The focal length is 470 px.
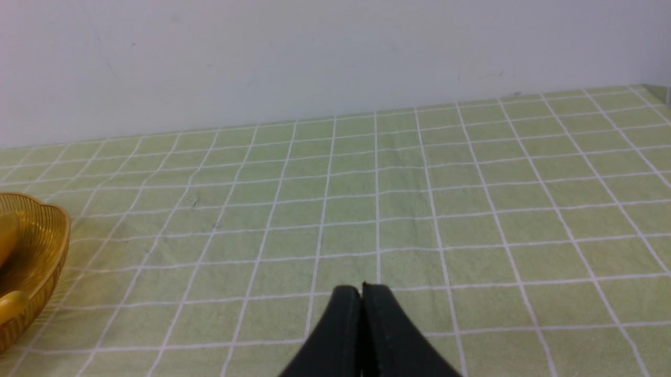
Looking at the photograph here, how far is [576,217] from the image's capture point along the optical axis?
40.1 centimetres

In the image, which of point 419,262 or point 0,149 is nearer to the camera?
point 419,262

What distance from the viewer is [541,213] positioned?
411mm

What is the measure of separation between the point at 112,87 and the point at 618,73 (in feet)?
2.115

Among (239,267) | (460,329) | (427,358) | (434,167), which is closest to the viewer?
(427,358)

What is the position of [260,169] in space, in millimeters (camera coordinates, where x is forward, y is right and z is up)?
(543, -97, 31)

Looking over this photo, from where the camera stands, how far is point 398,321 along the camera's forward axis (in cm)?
9.4

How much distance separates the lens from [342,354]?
0.082 meters

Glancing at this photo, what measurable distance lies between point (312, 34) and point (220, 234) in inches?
10.81

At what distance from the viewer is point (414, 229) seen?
415 mm

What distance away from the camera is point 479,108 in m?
0.598

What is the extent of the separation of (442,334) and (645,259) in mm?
166

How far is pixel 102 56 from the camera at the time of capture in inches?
23.49

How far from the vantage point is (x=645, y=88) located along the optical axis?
1.933ft

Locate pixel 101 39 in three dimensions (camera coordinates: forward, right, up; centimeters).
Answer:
(58.4, -29.8, 19.3)

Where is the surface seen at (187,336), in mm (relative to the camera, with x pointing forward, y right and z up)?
(349, -115, -102)

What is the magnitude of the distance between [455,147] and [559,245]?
0.183 meters

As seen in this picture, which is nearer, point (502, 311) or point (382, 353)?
point (382, 353)

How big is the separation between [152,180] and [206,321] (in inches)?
10.01

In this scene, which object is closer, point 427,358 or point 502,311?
point 427,358

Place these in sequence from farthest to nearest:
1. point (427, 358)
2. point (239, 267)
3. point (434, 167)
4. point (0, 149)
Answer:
1. point (0, 149)
2. point (434, 167)
3. point (239, 267)
4. point (427, 358)

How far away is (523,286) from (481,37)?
0.345 m

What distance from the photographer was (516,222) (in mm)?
406
